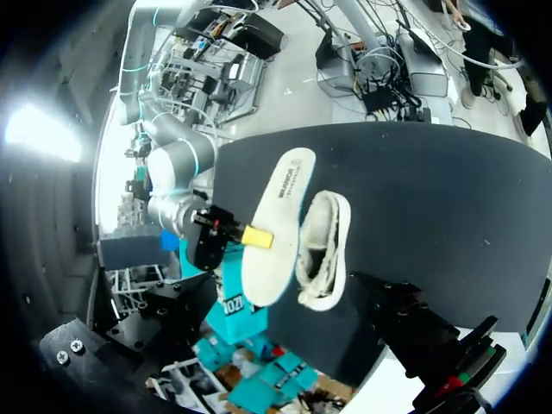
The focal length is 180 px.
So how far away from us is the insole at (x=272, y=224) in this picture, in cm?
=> 25 centimeters
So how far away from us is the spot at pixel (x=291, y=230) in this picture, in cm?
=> 23 centimeters
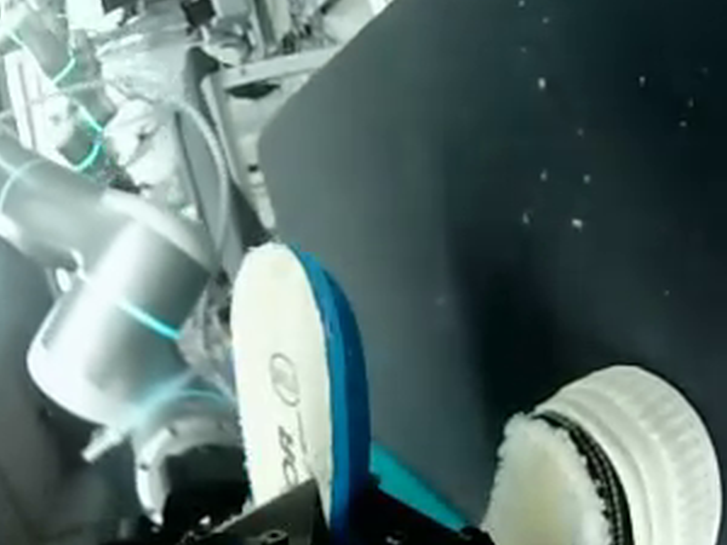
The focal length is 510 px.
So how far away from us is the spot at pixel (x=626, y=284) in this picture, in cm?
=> 16 centimeters
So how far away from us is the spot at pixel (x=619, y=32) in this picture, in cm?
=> 13 centimeters
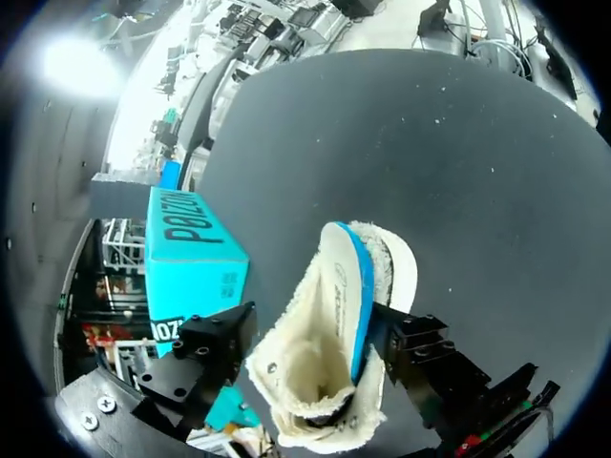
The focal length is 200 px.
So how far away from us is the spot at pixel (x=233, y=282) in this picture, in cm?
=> 29 centimeters
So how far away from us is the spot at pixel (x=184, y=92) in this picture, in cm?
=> 305 centimeters
